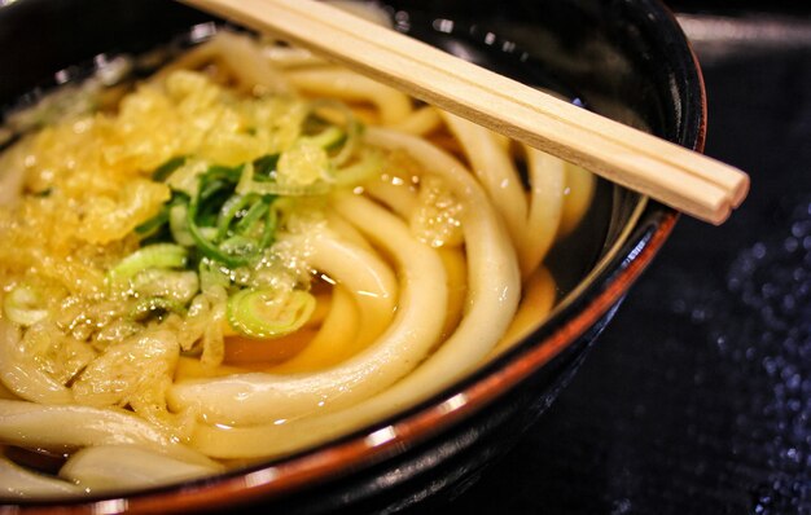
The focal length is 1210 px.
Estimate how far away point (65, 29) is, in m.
0.307
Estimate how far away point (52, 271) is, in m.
0.245
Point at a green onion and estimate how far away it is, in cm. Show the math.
Pixel: (268, 312)
Edges: (228, 315), (314, 308)
Span in pixels = √((314 - 228)² + (315 - 308)²) = 86 px
True span ≈ 1.7 cm
Depth = focal length · true span / span in pixels = 1210 · 1.7 / 86 = 23.9 cm
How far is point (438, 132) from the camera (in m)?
0.283
